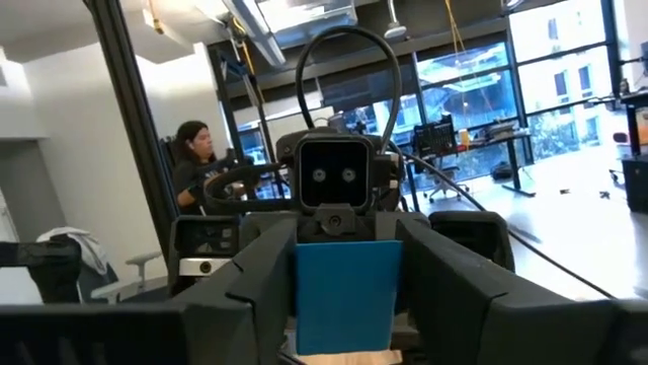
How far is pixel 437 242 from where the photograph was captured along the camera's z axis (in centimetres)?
8.6

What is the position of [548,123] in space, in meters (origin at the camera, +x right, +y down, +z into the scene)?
(2.909, -0.765, 4.221)

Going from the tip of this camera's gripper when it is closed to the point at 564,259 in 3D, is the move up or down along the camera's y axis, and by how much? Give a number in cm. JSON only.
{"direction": "down", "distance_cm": 54.0}

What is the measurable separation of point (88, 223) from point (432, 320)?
4.330 m

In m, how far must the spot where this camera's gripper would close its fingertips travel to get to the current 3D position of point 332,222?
0.077

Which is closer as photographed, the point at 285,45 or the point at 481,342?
the point at 481,342

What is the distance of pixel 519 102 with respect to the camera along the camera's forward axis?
14.005 feet

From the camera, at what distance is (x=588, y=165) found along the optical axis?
4.044m

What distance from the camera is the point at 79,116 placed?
11.646ft

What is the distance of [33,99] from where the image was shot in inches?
140.16

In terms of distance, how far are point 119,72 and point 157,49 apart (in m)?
3.723

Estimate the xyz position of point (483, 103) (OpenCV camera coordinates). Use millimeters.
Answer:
(2100, -1027, 4294)

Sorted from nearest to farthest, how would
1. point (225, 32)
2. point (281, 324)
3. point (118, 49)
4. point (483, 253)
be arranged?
point (281, 324) → point (483, 253) → point (118, 49) → point (225, 32)

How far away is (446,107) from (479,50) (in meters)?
0.862

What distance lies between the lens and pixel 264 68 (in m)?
4.541

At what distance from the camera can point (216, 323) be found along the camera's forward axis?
0.044 meters

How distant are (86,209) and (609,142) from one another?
20.108 feet

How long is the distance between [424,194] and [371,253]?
457.5cm

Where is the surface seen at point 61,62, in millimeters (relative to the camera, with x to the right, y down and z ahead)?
(-2832, -1301, 3538)

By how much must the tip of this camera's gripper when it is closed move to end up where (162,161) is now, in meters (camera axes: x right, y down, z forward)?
(-0.270, -0.052, 0.425)

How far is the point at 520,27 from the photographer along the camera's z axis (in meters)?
4.233

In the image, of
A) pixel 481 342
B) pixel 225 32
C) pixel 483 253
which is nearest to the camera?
pixel 481 342

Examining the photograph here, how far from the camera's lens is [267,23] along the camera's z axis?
3.485 m

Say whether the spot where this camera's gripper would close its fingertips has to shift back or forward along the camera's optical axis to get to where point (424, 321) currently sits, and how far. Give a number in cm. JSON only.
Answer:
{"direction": "back", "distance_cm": 2.3}

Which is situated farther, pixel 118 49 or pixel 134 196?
pixel 134 196

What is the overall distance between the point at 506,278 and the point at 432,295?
1.9 centimetres

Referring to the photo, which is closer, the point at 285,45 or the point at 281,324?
the point at 281,324
